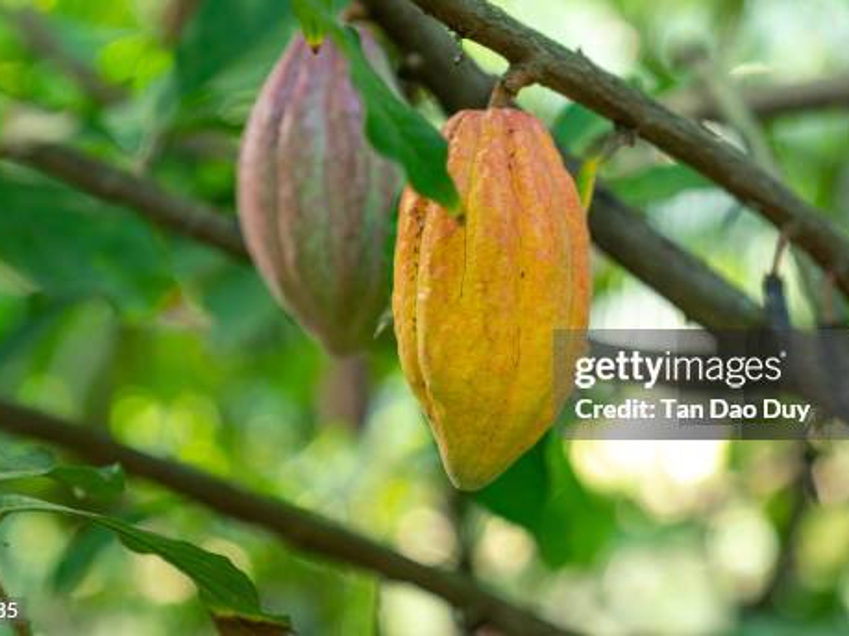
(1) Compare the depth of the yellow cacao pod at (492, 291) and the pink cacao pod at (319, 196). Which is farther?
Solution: The pink cacao pod, I'd say.
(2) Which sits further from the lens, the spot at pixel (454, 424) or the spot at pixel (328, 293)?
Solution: The spot at pixel (328, 293), it's more distant.
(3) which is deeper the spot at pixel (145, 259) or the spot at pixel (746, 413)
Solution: My answer is the spot at pixel (145, 259).
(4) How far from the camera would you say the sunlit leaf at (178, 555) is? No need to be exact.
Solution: Its depth is about 111 cm.
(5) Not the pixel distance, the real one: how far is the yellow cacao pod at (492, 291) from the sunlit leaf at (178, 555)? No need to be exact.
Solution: Looks like 21 cm.
